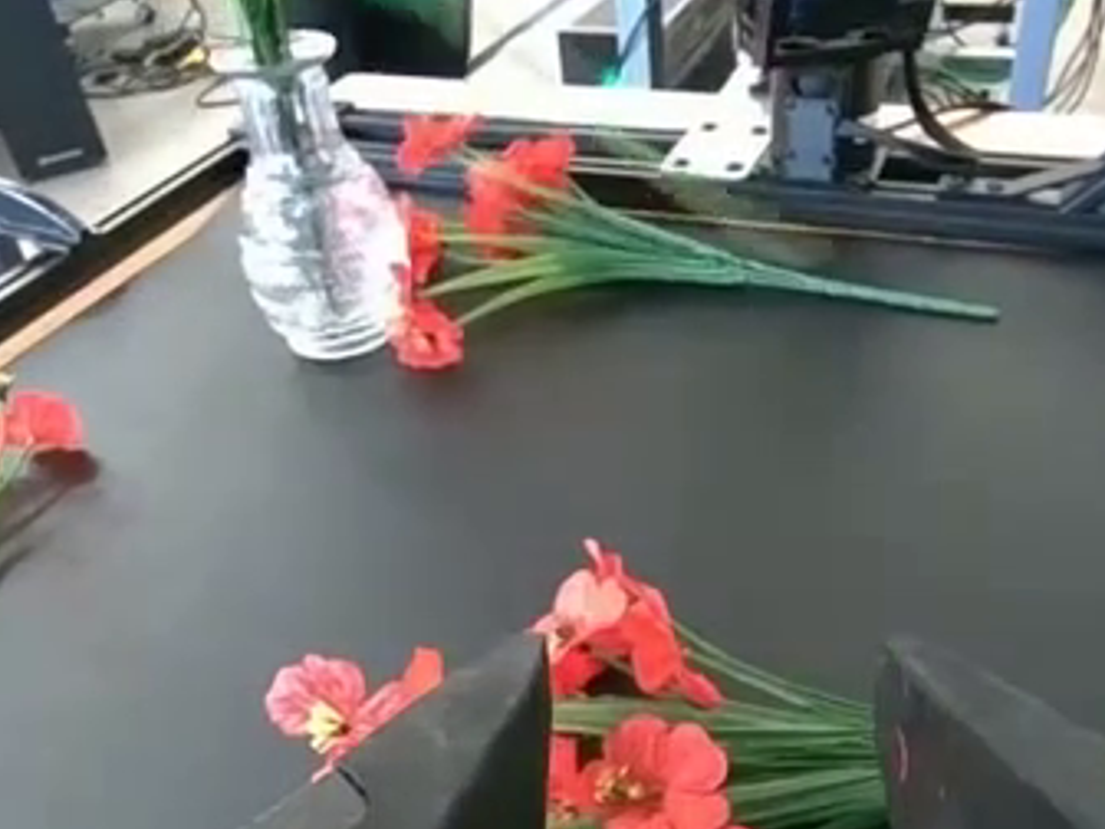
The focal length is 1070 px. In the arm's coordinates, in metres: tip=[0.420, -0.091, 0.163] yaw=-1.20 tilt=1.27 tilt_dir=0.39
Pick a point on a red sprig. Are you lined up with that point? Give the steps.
Red sprig: pixel (623, 791)
Where the gripper would land if lowered vertically: below the picture
Error right in the picture ≈ -0.020 m
Error up in the picture ≈ 0.088 m
Picture right, in the arm's axes = (cos(yaw), sin(yaw)) = (cos(-1.20), sin(-1.20)) = (0.362, -0.932)
Picture up, in the arm's axes = (-sin(yaw), cos(yaw)) = (0.932, 0.362)
Move = error right × picture right + error up × picture up = -0.020 × (0.362, -0.932) + 0.088 × (0.932, 0.362) = (0.075, 0.050) m
New position = tip + move = (0.420, -0.091) + (0.075, 0.050) = (0.495, -0.041) m
Length of the move = √(0.075² + 0.050²) = 0.090 m
Lined up (within 0.02 m)? 0.090 ≥ 0.02, so no
